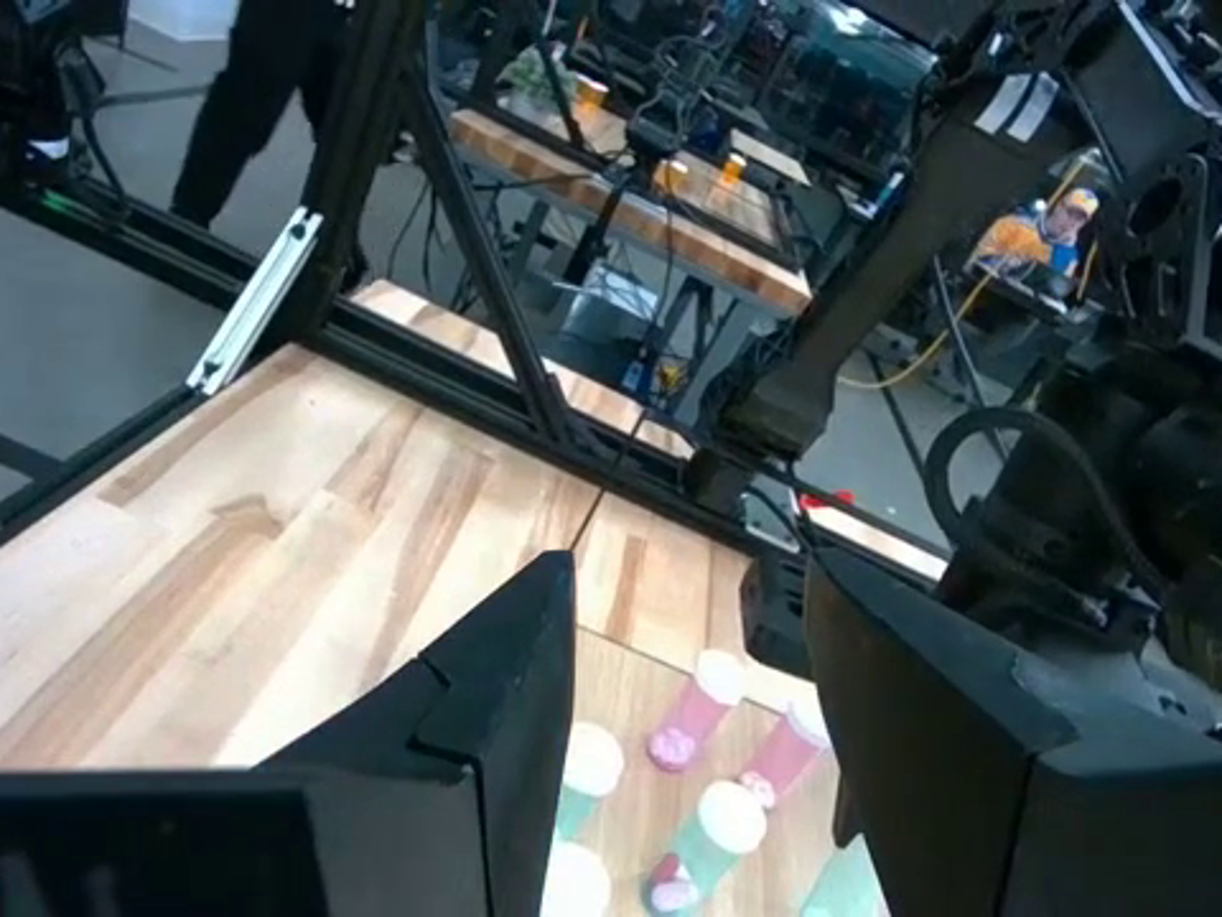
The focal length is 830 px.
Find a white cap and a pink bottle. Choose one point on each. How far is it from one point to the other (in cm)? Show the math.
White cap: pixel (594, 765), depth ≈ 30.3 cm
Pink bottle: pixel (714, 691), depth ≈ 37.4 cm
Gap in the image plane ≈ 5.1 cm
Depth gap = 37.4 - 30.3 = 7.1 cm
Total distance = √(gap in the image plane² + depth gap²) = √(5.1² + 7.1²) = 8.7 cm
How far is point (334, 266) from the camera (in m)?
0.620
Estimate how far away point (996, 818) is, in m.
0.067
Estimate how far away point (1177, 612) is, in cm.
20.2
